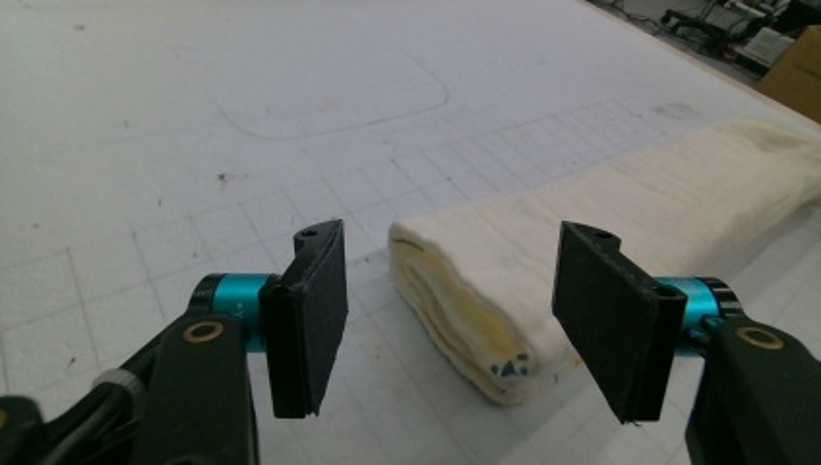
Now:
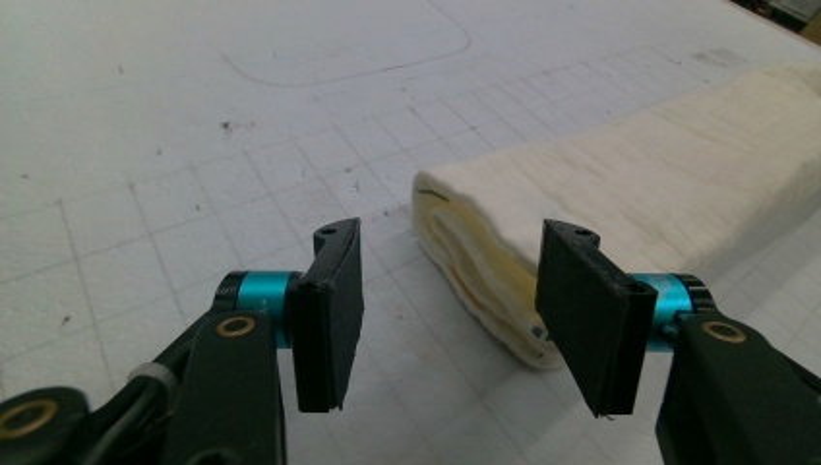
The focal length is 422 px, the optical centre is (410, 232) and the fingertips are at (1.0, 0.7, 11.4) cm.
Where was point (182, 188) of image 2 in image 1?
[181, 237]
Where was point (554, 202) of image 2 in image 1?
[515, 248]
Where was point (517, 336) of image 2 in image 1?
[482, 374]
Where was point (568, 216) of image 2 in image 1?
[526, 259]
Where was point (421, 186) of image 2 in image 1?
[395, 236]
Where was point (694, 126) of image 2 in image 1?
[645, 180]
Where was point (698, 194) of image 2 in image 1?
[643, 243]
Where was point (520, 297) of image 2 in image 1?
[482, 337]
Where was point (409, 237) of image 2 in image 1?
[387, 282]
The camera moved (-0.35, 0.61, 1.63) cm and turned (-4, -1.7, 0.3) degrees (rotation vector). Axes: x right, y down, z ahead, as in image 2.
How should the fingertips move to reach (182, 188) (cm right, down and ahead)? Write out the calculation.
In image 1: (181, 237)
Lens distortion: small
With the camera's turn undone = (181, 237) rotated by (4, 1.7, -0.3) degrees = (197, 209)
Parallax in y = 209 − 188 = 21 px
Pixels from centre = 209 − 232 = -23 px
Depth = (focal length × move down − pixels from centre × move ahead) ÷ parallax = (422 × 0.61 − (-23) × 1.63) ÷ 21 = (257.42 − (-37.49)) ÷ 21 = 294.91 ÷ 21 = 14.0 cm
Right of the camera = (x − centre x) × depth ÷ focal length = (182 − 410) × 14.0 ÷ 422 = -7.6 cm
Down from the camera = (y − centre y) × depth ÷ focal length = (188 − 232) × 14.0 ÷ 422 = -1.5 cm
Offset = (right, down, depth) − fingertips = (-7.6, -1.5, 14.0) − (1.0, 0.7, 11.4) = (-8.6, -2.2, 2.6) cm
Is that point where the fingertips would close? no
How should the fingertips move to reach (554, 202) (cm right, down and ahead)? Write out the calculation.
In image 1: (515, 248)
Lens distortion: small
With the camera's turn undone = (515, 248) rotated by (4, 1.7, -0.3) degrees = (528, 218)
Parallax in x = 528 − 554 = -26 px
Pixels from centre = 528 − 410 = 118 px
Depth = (focal length × move right − pixels from centre × move ahead) ÷ parallax = (422 × (-0.35) − 118 × 1.63) ÷ (-26) = (-147.7 − 192.34) ÷ (-26) = -340.04 ÷ (-26) = 13.1 cm
Right of the camera = (x − centre x) × depth ÷ focal length = (554 − 410) × 13.1 ÷ 422 = 4.5 cm
Down from the camera = (y − centre y) × depth ÷ focal length = (202 − 232) × 13.1 ÷ 422 = -0.9 cm
Offset = (right, down, depth) − fingertips = (4.5, -0.9, 13.1) − (1.0, 0.7, 11.4) = (3.5, -1.6, 1.7) cm
Is that point where the fingertips would close? no
